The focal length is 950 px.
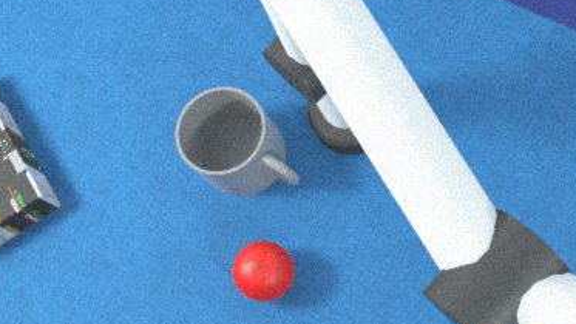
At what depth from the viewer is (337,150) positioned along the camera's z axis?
3.175ft

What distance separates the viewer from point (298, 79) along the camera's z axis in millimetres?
804

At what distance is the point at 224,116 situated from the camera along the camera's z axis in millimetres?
1010

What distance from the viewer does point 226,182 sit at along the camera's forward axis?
94.9 cm

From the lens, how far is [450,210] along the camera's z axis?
0.555m

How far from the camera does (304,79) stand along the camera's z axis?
2.643 feet

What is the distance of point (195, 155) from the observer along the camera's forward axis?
98.7cm

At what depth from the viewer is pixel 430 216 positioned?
56.0 centimetres

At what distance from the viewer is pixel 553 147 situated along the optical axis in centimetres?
92.5
